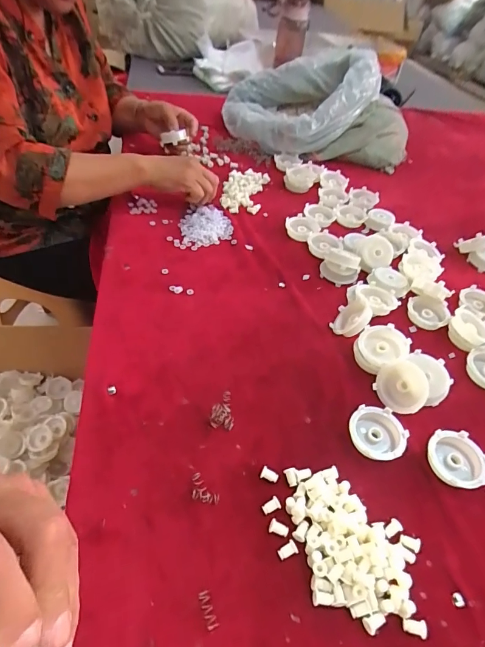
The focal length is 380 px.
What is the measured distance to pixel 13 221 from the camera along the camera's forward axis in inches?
29.47

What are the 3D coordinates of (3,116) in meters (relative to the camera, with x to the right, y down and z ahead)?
(-0.344, -0.298, 0.549)

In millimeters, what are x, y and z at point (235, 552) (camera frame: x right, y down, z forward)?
(-6, 194, 323)

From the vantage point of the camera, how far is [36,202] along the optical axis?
580mm

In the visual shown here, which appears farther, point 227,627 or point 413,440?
point 413,440

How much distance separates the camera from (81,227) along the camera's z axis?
0.75 meters

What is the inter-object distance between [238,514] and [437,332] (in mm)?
366

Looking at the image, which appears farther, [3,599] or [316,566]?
[316,566]

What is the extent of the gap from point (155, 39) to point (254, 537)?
5.093 feet

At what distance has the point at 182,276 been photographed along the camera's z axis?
1.822ft

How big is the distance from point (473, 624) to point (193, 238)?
21.98 inches

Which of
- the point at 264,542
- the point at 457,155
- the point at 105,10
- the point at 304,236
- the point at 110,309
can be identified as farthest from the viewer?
the point at 105,10

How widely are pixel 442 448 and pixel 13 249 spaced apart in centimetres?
80.3

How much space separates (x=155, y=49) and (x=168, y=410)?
145.2 cm

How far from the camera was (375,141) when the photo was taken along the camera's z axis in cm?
85.5

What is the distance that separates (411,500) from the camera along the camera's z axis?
1.195 ft

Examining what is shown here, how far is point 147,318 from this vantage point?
1.602 feet

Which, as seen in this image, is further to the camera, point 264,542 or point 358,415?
point 358,415

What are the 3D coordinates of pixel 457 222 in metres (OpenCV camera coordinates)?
(0.396, -0.185, 0.700)

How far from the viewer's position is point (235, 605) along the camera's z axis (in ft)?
0.98

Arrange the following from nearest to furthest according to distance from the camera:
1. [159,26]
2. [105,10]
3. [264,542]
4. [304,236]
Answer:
[264,542] < [304,236] < [159,26] < [105,10]

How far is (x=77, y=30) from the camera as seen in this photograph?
707mm

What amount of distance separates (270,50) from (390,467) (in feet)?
4.36
